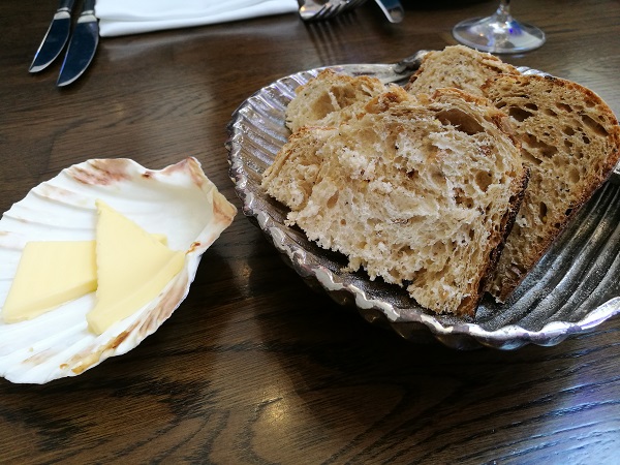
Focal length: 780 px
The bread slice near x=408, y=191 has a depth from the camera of 32 cm.
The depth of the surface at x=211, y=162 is 43 cm.
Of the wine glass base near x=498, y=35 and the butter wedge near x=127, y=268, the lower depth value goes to the butter wedge.
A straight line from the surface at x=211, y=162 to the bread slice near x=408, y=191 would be 15 cm long.
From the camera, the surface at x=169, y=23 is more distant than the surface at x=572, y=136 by 25 cm.
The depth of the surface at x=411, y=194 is 32 cm.
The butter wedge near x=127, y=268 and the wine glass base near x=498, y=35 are 38 cm apart.
